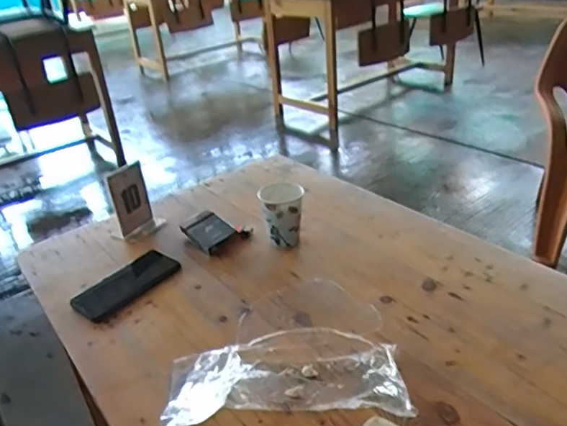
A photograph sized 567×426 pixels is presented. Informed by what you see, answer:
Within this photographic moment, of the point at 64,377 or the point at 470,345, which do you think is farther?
the point at 64,377

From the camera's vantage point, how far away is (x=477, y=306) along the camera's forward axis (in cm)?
69.2

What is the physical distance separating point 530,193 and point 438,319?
175.7 centimetres

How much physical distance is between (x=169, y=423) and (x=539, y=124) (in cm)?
260.5

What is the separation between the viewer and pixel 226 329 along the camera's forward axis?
2.296 feet

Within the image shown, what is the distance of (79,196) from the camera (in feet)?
8.820

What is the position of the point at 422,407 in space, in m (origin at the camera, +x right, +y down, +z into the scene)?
(0.149, 0.208, 0.552)

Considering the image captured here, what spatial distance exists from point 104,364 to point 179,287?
0.159 meters

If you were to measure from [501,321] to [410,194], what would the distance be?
5.431 feet

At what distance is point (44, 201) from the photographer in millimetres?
2617

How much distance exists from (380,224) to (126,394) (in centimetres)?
49.4

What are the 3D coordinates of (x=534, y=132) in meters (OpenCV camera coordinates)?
(1.282, -0.413, 2.635)

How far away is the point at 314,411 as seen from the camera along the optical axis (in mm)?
562

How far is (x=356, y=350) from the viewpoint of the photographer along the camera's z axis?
0.638 metres

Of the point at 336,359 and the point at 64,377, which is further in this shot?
the point at 64,377

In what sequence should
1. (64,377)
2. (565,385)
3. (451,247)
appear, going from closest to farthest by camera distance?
(565,385), (451,247), (64,377)

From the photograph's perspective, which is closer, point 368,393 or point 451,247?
point 368,393

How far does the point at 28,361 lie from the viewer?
1556 mm

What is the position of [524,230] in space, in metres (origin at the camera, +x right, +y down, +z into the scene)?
(0.911, 0.067, 1.949)

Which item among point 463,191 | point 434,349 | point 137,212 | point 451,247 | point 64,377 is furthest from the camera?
point 463,191

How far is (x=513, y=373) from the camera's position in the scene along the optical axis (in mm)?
586

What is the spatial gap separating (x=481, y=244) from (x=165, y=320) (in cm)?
49.8

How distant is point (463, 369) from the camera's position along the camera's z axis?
0.598m
